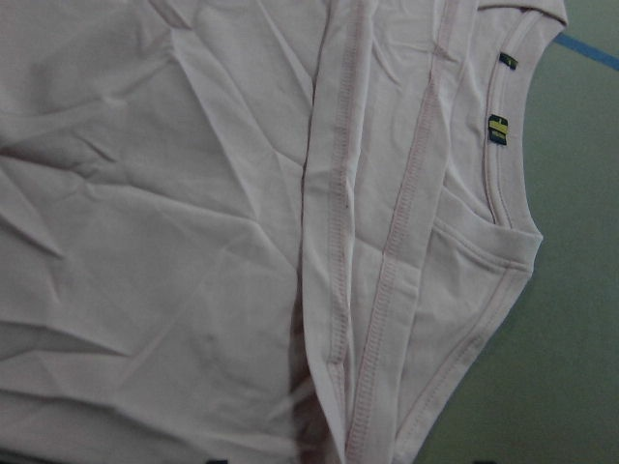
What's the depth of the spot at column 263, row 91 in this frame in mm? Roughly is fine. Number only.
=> 229
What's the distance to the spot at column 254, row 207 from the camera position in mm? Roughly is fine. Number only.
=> 211
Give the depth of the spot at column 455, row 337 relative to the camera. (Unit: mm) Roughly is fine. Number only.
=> 216
